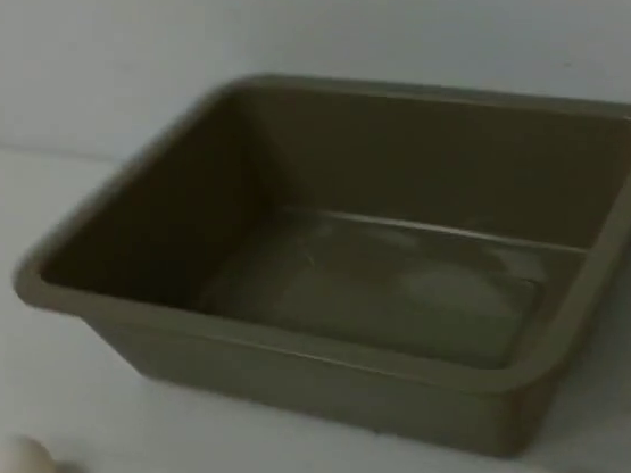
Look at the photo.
The distance between the lens and the spot at pixel (297, 150) is 0.615 m.
Looking through the camera, the spot at pixel (150, 283) is about 0.564 m away.
Measured point to point, the spot at pixel (66, 181) and the spot at pixel (165, 401) are 0.193 m apart.
Along the camera's viewing axis, the spot at pixel (144, 90) is 0.731 m out.
Measured from the camera, the spot at pixel (406, 328) is 0.523 m away.
The nearer to the camera, of the spot at pixel (66, 181) and the spot at pixel (165, 401), is the spot at pixel (165, 401).
The distance between the lens and the spot at pixel (401, 324) is 0.527 m.
